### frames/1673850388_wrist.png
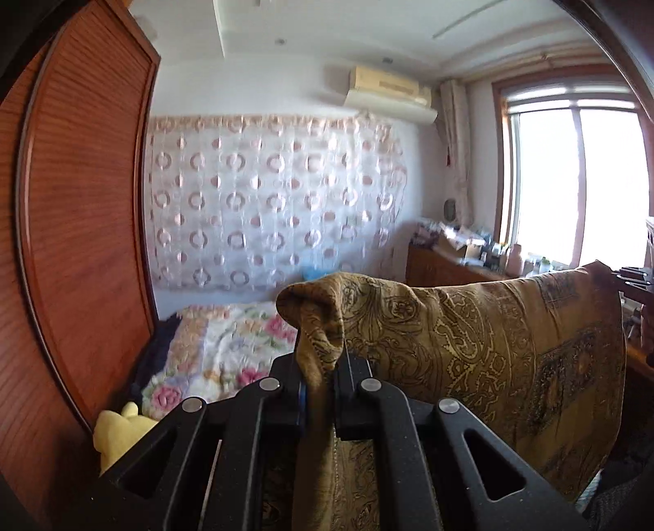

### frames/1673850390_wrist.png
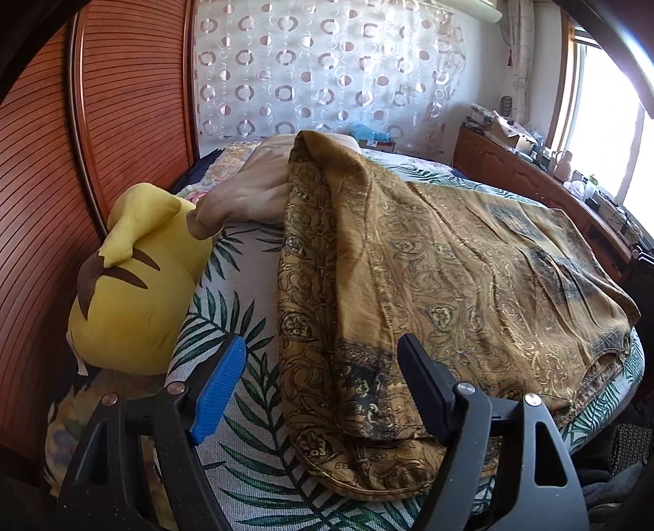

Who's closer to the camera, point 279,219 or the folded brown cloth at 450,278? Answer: The folded brown cloth at 450,278.
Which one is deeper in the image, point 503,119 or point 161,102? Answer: Point 503,119.
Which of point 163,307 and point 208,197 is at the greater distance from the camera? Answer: Point 163,307.
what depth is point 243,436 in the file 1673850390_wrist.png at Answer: 0.1 m.
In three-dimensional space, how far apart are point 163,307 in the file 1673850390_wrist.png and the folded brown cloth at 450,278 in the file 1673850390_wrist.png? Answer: 0.3 m.
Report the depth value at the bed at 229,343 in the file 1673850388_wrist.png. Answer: 1.0 m.
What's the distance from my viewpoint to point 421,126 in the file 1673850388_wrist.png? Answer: 1.9 m.
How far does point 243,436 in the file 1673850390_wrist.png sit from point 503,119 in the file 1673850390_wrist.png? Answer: 2.2 m.
